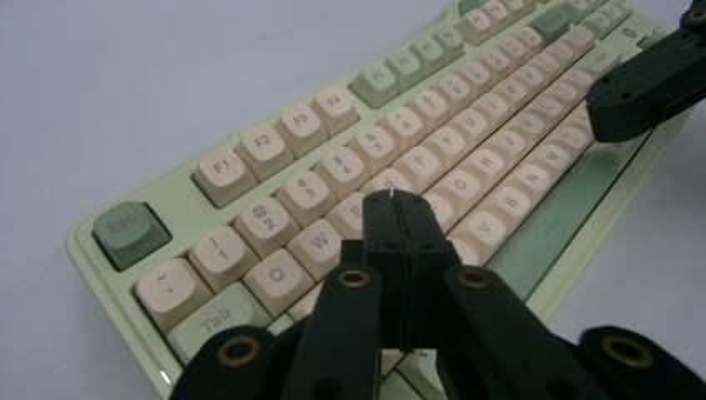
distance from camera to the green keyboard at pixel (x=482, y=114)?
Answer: Roughly 17.9 cm
